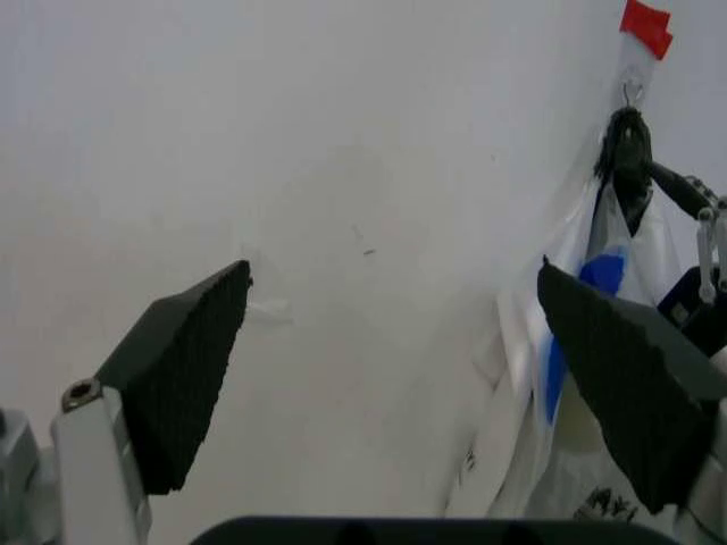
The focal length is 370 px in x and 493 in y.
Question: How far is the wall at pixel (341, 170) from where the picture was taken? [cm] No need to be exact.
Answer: 38cm

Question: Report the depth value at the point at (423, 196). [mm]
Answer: 396mm

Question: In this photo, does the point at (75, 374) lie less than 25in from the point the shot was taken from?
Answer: Yes

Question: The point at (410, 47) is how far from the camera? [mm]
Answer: 366mm

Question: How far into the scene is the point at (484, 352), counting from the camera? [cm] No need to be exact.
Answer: 44cm

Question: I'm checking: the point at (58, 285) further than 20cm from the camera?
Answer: Yes

